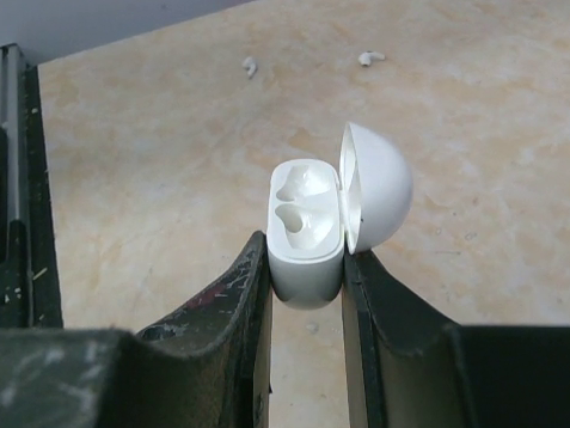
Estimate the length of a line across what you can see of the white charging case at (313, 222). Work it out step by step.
Real size ≈ 4.6 cm
Endpoints: (271, 269), (389, 141)
Size in the image = sqrt((389 - 271)^2 + (269 - 141)^2) = 174 px
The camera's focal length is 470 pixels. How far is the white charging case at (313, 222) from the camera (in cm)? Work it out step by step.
Distance from the camera = focal length * real size / size in the image = 470 * 4.6 / 174 = 12.4 cm
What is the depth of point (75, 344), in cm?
3.3
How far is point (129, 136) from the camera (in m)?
0.496
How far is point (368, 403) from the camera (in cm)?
7.3
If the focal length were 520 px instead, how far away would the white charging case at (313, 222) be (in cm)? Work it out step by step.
Distance from the camera = focal length * real size / size in the image = 520 * 4.6 / 174 = 13.7 cm
